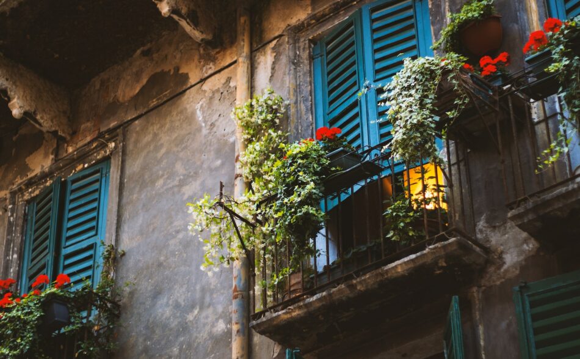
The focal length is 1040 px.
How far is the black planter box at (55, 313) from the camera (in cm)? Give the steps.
Edge pixels: (53, 298), (53, 332)
True span: about 29.5 cm
Span in pixels = 332 - 298 = 34 px
Distance from the camera = focal length * true span / span in pixels = 1040 * 29.5 / 34 = 902.4 cm
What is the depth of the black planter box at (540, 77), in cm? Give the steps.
Edge pixels: (541, 51), (541, 99)
True span: about 31.2 cm
Span in pixels = 99 - 51 = 48 px
Distance from the camera = focal length * true span / span in pixels = 1040 * 31.2 / 48 = 676.0 cm
